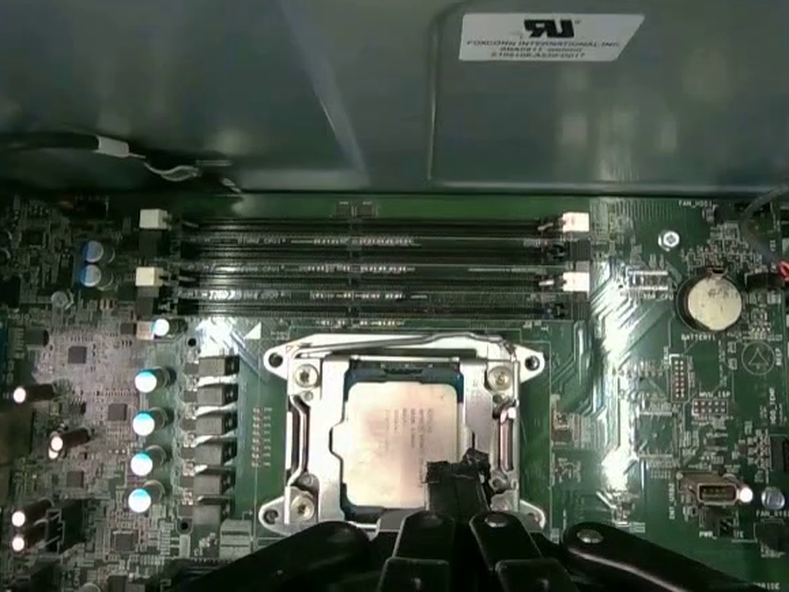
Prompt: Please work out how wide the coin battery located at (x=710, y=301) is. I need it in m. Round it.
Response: 0.02 m

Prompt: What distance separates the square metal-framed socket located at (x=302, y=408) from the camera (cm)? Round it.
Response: 20 cm

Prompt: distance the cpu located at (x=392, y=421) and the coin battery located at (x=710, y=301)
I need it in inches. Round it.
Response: 5 in

